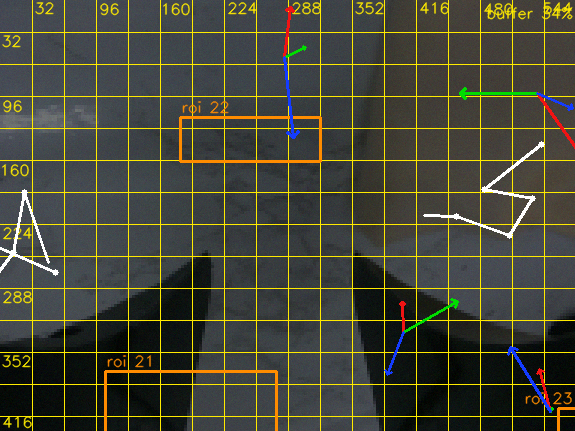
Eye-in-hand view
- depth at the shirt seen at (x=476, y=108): 197 mm.
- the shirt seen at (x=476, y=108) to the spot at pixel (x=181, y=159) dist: 164 mm.
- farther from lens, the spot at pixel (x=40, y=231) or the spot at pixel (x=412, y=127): The spot at pixel (x=412, y=127).
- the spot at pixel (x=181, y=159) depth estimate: 162 mm.
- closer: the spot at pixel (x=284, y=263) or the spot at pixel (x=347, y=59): The spot at pixel (x=347, y=59).
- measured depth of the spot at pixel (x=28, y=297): 167 mm.
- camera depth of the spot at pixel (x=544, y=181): 246 mm.
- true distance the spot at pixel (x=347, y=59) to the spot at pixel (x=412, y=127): 53 mm.
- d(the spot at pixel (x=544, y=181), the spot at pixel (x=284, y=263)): 196 mm.
